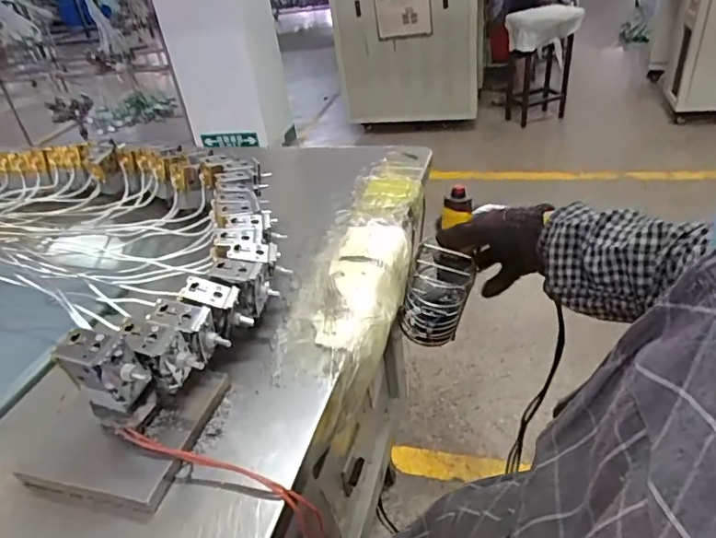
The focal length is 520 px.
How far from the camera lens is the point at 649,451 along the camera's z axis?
23.4 cm

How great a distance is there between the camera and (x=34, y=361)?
0.40 metres

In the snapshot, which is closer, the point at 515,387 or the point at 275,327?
the point at 275,327

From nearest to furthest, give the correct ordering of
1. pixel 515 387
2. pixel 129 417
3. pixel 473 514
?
pixel 129 417 → pixel 473 514 → pixel 515 387

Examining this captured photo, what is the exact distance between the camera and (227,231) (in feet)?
1.43

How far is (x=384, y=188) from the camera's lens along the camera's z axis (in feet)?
2.00

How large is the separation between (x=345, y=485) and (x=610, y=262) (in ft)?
1.12

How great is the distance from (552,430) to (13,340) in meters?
0.42

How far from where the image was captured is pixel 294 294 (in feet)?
1.50

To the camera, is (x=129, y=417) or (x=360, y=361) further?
(x=360, y=361)

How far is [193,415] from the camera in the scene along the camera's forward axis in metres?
0.34

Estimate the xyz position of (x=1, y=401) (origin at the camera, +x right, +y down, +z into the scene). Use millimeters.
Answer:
(-259, 96, 376)

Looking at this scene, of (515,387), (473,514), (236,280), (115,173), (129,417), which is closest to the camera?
(129,417)

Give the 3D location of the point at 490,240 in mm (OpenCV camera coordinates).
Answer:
(158, -33, 616)

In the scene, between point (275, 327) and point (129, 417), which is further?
point (275, 327)

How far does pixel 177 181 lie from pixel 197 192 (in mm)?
25

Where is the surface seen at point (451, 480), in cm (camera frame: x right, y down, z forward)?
(23.1, 52.3, 128.2)

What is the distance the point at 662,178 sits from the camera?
2312 mm

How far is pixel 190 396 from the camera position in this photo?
35.1 centimetres

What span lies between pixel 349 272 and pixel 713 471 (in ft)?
1.03

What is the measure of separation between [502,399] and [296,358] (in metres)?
1.22

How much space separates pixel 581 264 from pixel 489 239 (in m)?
0.12

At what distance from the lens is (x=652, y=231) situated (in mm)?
460
